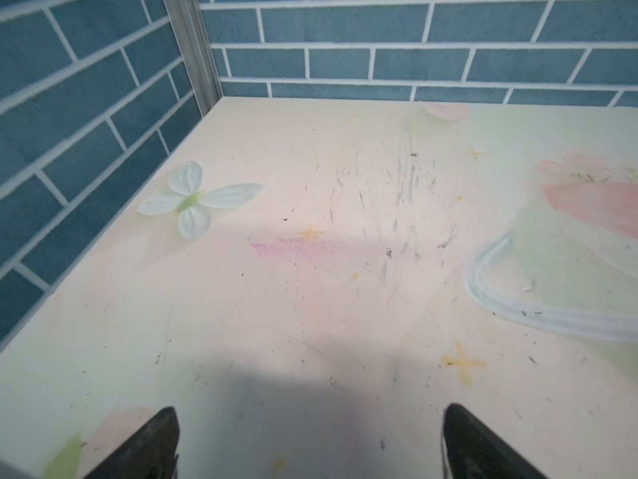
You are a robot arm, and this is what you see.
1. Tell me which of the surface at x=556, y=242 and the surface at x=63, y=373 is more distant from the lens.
the surface at x=556, y=242
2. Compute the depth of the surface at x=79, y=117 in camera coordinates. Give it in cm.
26.7 cm
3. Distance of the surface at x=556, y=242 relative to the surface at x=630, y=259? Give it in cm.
4.4 cm
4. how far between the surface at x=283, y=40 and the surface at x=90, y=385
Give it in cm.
41.2 cm
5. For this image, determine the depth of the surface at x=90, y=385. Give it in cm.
15.1 cm
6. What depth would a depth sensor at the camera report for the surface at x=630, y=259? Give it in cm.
19.1 cm
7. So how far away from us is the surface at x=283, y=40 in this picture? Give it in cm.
37.5 cm
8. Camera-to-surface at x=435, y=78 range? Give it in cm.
37.3 cm
